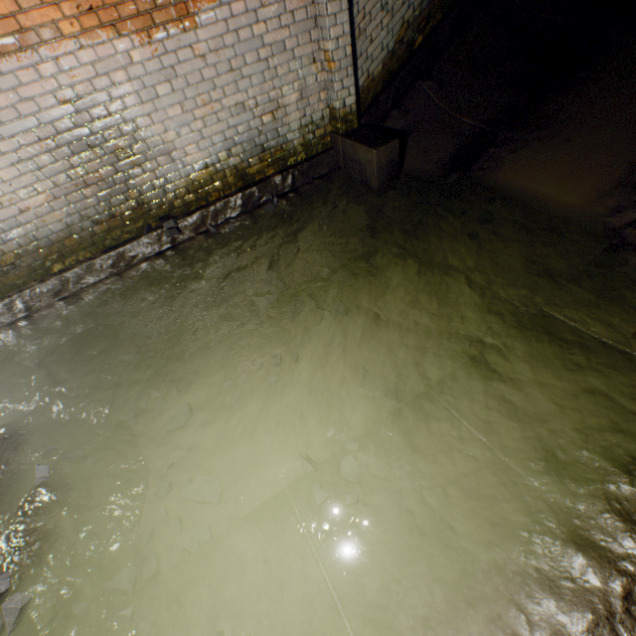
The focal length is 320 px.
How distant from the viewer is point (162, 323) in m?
3.43

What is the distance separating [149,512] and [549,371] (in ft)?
10.2

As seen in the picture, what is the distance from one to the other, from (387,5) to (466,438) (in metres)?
4.55

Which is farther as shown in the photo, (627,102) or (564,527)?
(627,102)

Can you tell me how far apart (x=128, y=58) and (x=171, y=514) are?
12.4ft

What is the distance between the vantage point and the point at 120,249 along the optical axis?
357cm

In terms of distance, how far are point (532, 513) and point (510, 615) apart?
50 centimetres

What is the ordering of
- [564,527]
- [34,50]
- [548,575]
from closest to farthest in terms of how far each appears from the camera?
1. [548,575]
2. [564,527]
3. [34,50]

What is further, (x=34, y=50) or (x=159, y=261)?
(x=159, y=261)

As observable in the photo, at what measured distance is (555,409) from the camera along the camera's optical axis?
2.10 m

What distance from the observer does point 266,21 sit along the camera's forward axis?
310 cm

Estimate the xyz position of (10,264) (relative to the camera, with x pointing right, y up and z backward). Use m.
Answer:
(-3.12, 0.54, -3.23)

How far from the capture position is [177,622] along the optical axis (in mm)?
1798

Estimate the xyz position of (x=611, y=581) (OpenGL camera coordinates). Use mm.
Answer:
(1250, -1123, -1354)

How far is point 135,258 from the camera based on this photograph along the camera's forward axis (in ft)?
12.2

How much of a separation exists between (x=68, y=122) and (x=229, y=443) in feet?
10.3

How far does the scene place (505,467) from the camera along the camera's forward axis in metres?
1.93

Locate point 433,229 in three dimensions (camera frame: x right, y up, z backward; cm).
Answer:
(134, 103, -368)

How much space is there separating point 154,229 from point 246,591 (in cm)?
353

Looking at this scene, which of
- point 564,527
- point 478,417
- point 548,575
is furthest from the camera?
point 478,417

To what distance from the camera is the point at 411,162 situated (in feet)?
13.1

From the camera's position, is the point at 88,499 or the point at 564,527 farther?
the point at 88,499

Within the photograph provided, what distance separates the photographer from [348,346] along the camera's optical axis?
9.76 feet
